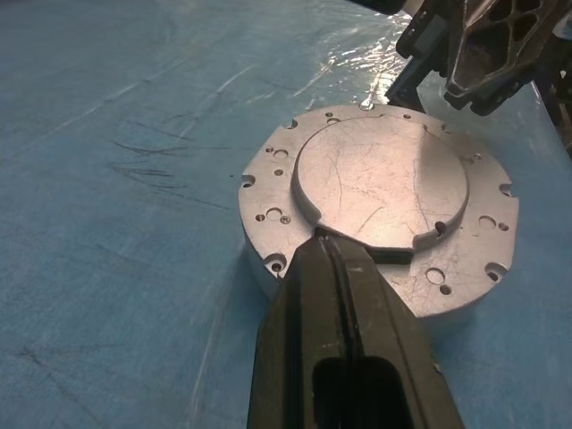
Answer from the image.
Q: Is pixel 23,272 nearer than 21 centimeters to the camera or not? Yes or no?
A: Yes
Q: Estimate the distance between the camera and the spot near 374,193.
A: ~11.4 centimeters
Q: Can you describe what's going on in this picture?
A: A round, silvery part with a raised disc and small holes around its edge sits on a scuffed blue surface. A dark gripper finger reaches in from the bottom, and another dark, angular piece of the gripper is at the upper right. Some light glints off the shiny surface near the top.
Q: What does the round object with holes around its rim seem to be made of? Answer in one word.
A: Metal
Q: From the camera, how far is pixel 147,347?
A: ~11.9 centimeters
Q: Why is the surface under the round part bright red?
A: It isn't red; it's blue.
